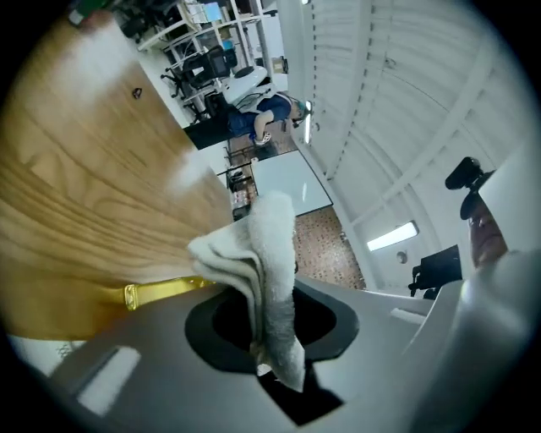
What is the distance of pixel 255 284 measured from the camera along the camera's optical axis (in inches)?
2.93

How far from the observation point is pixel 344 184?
119.96 inches

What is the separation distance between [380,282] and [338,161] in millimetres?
3046

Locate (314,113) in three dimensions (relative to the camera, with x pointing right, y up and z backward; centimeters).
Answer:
(128.0, 293.3, -302.4)

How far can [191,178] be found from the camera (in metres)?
0.42

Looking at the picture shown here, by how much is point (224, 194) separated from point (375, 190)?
2.70 meters

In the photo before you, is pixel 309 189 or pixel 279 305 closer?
pixel 279 305

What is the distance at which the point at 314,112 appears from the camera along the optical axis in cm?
297.2

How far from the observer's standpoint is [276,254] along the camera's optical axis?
0.243 feet

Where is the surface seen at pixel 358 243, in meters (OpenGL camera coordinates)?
(2.077, -0.691, -2.625)

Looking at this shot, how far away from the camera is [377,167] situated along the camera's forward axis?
183.7 cm

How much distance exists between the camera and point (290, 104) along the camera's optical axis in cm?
97.2

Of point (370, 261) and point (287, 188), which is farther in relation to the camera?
point (370, 261)

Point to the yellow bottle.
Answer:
(161, 292)

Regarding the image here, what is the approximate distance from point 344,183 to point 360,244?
5.219 feet

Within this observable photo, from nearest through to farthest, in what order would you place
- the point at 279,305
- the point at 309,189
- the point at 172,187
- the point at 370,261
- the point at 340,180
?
the point at 279,305
the point at 172,187
the point at 309,189
the point at 370,261
the point at 340,180

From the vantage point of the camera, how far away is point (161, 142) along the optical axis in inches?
11.00

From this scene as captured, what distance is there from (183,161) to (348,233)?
330.6 cm
